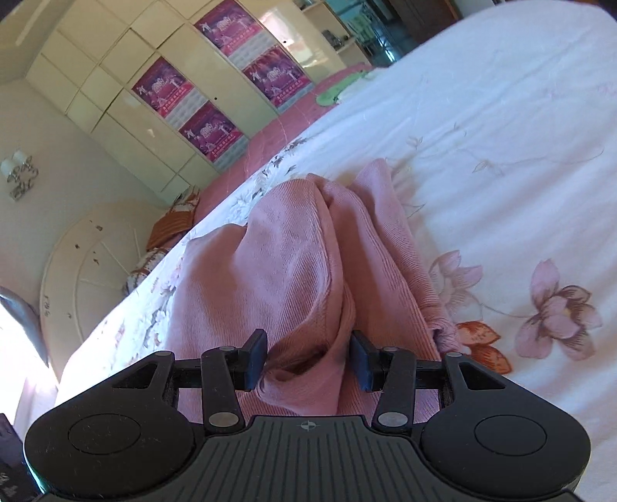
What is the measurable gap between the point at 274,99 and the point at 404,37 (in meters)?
2.666

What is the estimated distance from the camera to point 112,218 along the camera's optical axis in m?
1.723

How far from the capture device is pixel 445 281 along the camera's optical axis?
0.560 feet

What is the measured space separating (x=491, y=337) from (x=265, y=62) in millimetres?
2521

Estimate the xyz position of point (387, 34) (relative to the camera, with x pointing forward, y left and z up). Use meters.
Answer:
(3.014, -1.123, 3.322)

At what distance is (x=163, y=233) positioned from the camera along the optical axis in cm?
175.1

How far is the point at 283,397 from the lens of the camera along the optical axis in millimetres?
116

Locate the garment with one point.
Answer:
(292, 277)

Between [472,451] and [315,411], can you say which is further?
[315,411]

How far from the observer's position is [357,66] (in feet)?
5.046

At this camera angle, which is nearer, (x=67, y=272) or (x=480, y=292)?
(x=480, y=292)

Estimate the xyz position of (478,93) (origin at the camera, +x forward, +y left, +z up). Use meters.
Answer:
(0.240, -0.192, 0.196)

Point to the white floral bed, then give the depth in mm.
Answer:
(520, 162), 171 mm

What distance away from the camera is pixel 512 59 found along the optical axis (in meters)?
0.226

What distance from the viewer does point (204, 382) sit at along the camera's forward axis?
0.235 feet

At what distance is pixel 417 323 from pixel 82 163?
101.62 inches

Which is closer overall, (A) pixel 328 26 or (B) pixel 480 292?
(B) pixel 480 292

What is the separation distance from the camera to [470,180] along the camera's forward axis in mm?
198

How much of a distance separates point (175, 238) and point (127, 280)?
1.360 feet
